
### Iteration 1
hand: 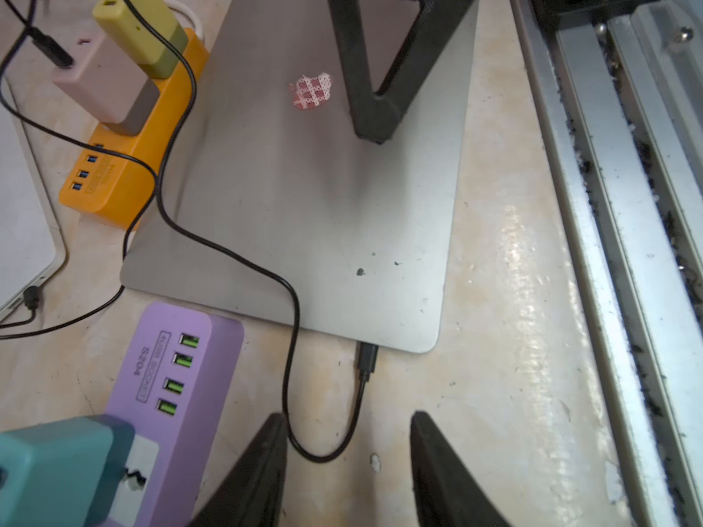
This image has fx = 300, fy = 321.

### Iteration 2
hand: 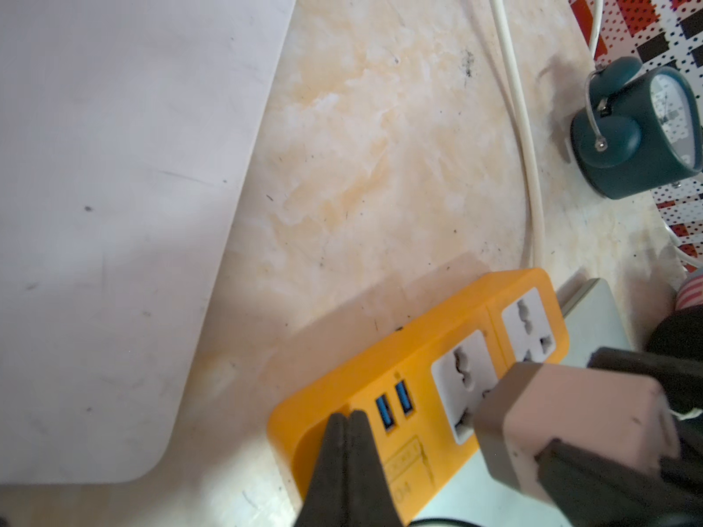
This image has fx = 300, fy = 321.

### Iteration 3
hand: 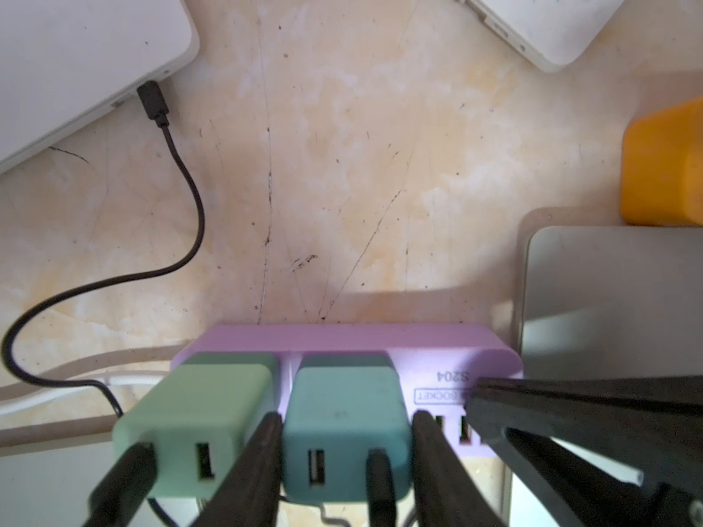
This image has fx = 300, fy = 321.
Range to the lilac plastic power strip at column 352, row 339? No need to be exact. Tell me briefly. About 14 cm.
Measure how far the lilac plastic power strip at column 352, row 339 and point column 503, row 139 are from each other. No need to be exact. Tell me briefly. Looks like 12 cm.
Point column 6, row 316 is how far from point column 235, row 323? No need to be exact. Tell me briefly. Straight line: 14 cm.
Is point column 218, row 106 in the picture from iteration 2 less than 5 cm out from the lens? no
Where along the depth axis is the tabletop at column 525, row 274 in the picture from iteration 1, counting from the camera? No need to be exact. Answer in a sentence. Its depth is about 16 cm.
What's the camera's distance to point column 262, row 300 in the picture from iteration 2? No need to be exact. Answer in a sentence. It's roughly 12 cm from the lens.
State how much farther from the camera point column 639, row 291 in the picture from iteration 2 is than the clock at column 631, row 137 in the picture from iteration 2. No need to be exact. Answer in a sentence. Depth difference is 7 cm.
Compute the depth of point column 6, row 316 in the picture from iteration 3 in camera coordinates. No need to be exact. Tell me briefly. 17 cm, roughly.
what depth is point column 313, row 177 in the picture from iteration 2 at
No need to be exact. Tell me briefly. Approximately 14 cm.
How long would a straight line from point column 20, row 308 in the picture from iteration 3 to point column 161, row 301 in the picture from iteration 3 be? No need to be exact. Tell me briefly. Around 9 cm.
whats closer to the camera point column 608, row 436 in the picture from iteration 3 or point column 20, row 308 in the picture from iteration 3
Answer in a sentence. Point column 608, row 436 in the picture from iteration 3 is closer.
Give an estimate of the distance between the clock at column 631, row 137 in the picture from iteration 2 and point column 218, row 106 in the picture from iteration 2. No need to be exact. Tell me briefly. About 28 cm apart.
